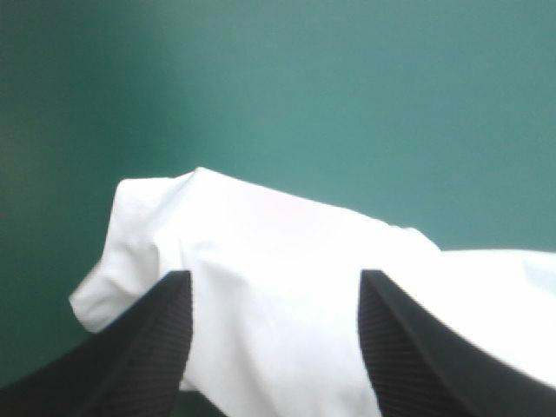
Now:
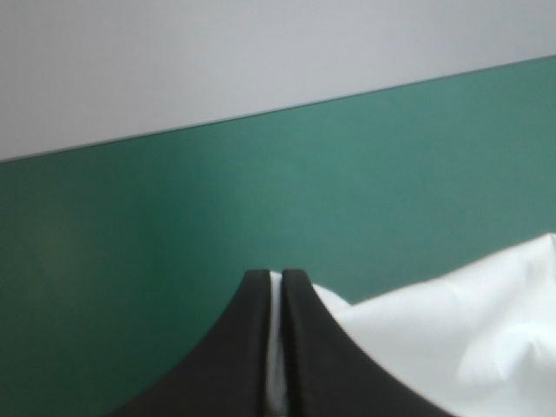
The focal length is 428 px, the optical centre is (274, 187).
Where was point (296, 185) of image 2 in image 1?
[193, 13]
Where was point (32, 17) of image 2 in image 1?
out of view
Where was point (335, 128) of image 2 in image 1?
out of view
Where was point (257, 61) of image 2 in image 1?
out of view
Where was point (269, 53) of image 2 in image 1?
out of view
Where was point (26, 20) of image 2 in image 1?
out of view
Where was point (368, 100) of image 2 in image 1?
out of view
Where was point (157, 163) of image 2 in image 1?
out of view
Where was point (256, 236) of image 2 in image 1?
[130, 100]
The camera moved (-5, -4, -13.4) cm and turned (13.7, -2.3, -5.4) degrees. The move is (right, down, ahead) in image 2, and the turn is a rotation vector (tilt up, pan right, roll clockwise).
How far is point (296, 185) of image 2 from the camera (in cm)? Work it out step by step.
In image 1: (193, 13)
Lens distortion: small
Without the rotation = (193, 13) rotated by (-13.7, 2.3, 5.4) degrees = (226, 119)
Disparity in x = 226 - 296 = -70 px
Pixels from centre = 226 - 274 = -48 px
Depth = (focal length × move right - pixels from centre × move ahead) / disparity = (428 × (-5) - (-48) × (-13.4)) / (-70) = (-2140 - 643.2) / (-70) = -2783.2 / (-70) = 39.8 cm
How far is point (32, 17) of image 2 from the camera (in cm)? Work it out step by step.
In image 1: out of view, so can't triangulate
Depth ≈ 46.7 cm
